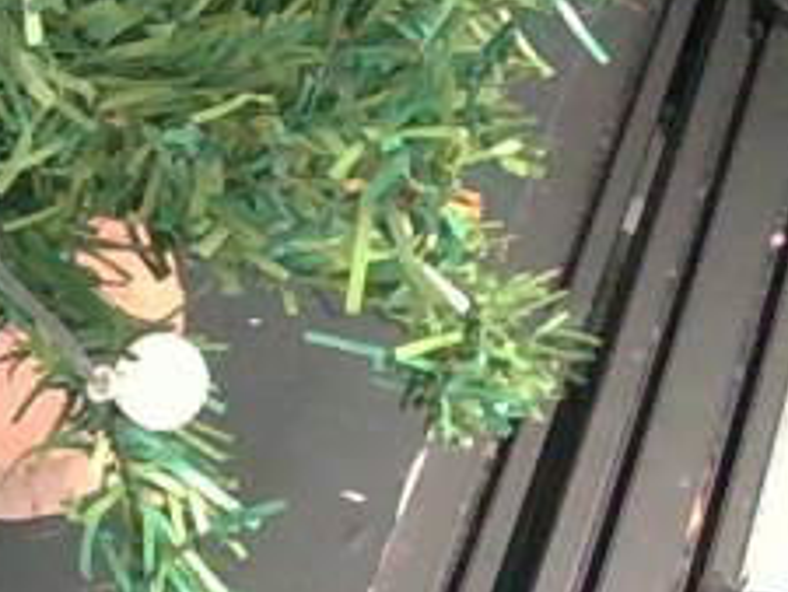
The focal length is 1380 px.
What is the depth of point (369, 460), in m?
0.418
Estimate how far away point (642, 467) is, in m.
0.430
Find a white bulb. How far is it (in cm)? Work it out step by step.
Position in the image: (159, 380)
Edges: (129, 416), (198, 347)
Apparent size = √((198 - 129)² + (416 - 347)²) = 98 px
Actual size ≈ 1.5 cm
Distance = focal length × actual size / apparent size = 1380 × 1.5 / 98 = 21.1 cm
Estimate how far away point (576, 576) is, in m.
0.416
